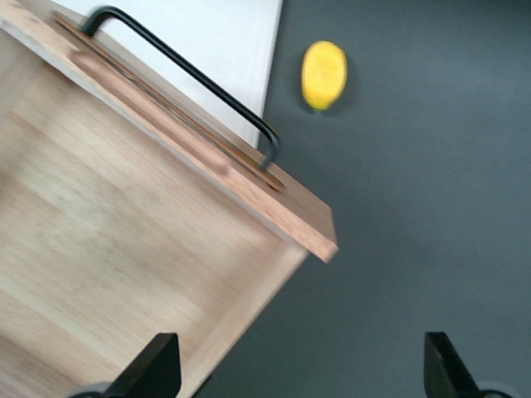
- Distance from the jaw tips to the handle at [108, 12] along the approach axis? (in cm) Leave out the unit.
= 17.0
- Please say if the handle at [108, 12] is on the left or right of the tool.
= left
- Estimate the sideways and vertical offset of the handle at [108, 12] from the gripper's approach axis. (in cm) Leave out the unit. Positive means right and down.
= [-14.9, -16.9]
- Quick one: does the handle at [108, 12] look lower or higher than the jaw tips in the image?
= higher
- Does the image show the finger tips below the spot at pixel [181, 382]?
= no
